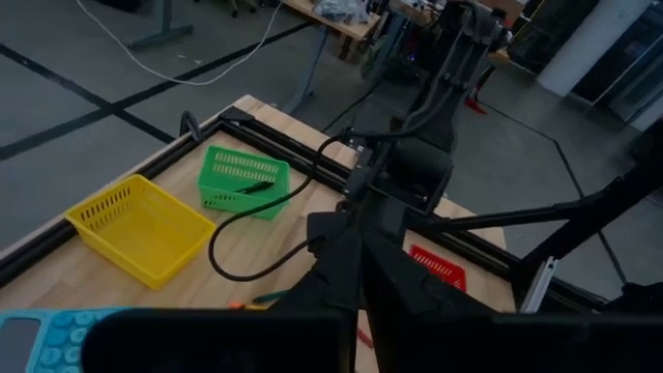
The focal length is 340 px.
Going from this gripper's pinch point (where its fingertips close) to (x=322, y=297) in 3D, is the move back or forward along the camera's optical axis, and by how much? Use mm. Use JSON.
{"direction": "back", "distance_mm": 46}

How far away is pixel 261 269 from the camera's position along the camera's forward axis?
0.528 m

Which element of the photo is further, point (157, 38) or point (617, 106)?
point (617, 106)

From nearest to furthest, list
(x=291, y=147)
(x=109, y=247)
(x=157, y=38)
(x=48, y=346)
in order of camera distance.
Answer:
1. (x=48, y=346)
2. (x=109, y=247)
3. (x=291, y=147)
4. (x=157, y=38)

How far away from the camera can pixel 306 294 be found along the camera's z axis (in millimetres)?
64

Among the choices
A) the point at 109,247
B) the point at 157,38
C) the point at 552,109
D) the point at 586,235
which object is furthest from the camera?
the point at 552,109

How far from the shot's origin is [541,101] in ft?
17.904

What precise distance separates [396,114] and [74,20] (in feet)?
8.226

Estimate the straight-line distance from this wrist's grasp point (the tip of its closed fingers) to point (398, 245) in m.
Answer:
0.236

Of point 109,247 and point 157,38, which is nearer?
point 109,247

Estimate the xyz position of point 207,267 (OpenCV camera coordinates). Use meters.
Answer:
(-0.186, 0.116, 0.495)

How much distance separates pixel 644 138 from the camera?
16.626ft

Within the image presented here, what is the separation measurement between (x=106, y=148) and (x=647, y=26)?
22.796ft

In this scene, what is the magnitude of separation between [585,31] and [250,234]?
20.718 feet

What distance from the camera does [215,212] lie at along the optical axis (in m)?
0.573

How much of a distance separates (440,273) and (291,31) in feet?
12.884

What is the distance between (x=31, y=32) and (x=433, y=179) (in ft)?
9.532

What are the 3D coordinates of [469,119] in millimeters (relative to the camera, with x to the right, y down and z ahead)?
(1603, -823, 3935)

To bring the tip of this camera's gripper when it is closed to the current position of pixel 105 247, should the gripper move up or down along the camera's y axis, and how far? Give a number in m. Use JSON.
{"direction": "down", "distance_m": 0.053}

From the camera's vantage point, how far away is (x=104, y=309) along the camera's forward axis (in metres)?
0.384

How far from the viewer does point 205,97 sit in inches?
92.37

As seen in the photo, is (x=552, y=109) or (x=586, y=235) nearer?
(x=586, y=235)

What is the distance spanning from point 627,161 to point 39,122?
269.23 inches

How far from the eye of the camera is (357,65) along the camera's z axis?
380.4 centimetres

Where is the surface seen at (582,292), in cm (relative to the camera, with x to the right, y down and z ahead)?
(57.8, 23.9, 77.0)

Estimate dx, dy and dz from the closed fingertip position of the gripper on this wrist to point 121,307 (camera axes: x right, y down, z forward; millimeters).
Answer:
(-269, 124, 296)

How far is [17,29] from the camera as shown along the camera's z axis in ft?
6.944
